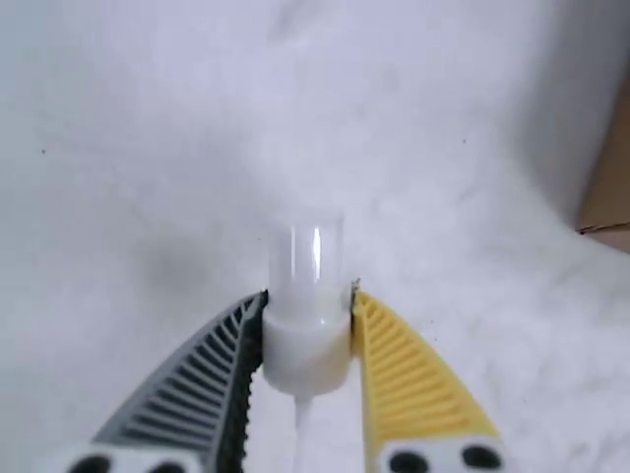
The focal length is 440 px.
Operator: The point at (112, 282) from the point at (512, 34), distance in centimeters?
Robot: roughly 15.9 cm
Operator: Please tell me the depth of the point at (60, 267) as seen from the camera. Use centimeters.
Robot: roughly 14.5 cm
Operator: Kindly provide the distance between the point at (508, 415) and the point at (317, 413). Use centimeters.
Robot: roughly 6.6 cm
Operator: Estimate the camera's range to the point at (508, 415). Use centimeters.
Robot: roughly 15.5 cm
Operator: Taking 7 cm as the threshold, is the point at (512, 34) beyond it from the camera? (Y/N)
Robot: Y
